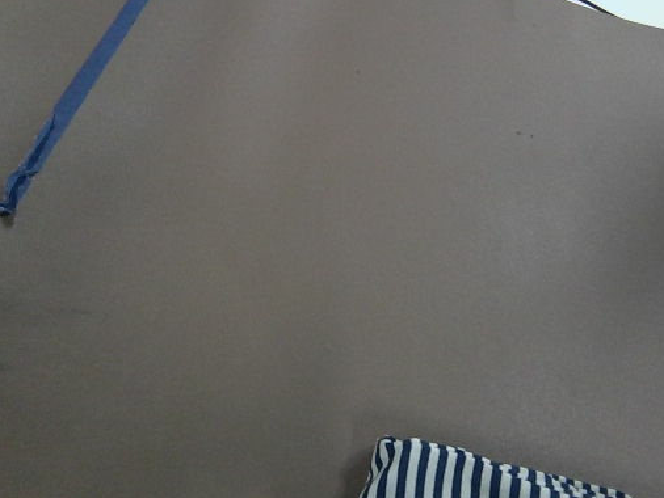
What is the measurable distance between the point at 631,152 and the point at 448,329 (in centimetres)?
15.9

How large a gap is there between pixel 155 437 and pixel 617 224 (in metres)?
0.232

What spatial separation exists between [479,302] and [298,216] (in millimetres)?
87

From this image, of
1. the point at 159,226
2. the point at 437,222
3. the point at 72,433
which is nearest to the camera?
the point at 72,433

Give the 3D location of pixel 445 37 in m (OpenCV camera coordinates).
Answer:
(0.065, -0.121, 0.346)

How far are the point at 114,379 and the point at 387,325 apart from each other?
0.348 ft

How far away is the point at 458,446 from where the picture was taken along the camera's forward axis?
0.229 metres

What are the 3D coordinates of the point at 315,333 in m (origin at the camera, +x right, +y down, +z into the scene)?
(-0.006, 0.034, 0.245)

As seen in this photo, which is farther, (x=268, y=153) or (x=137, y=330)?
(x=268, y=153)

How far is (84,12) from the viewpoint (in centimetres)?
31.2

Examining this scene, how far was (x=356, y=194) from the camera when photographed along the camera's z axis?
0.925ft

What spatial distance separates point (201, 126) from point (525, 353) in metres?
0.177

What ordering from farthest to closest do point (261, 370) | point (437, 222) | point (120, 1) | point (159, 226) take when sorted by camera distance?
point (120, 1)
point (437, 222)
point (159, 226)
point (261, 370)

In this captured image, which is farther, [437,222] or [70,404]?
[437,222]

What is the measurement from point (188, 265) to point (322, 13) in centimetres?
17.2

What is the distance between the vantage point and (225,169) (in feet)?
0.911

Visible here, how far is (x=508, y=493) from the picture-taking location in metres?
0.208

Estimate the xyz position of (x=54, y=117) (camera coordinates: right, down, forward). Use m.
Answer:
(-0.124, -0.059, 0.278)

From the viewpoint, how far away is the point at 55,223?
0.827 ft

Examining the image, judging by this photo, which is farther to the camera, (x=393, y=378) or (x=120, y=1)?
(x=120, y=1)

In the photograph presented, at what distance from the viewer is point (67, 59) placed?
0.295 m

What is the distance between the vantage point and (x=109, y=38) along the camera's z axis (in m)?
0.306

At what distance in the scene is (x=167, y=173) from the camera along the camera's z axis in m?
0.272
